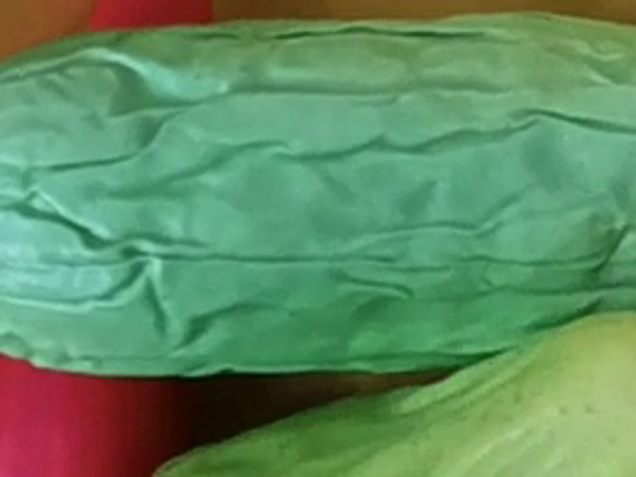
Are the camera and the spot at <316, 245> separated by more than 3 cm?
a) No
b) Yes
b)
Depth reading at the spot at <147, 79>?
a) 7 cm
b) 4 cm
a)
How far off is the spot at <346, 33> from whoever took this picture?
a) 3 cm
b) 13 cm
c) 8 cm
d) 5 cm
c)
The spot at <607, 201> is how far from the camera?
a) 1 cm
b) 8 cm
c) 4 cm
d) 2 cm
b)
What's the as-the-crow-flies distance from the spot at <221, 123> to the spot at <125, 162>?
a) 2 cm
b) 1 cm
b)
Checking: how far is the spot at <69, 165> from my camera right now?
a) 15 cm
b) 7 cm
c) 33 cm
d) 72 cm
b)
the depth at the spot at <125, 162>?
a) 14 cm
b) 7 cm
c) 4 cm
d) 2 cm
b)
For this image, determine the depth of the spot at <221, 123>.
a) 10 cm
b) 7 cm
b)
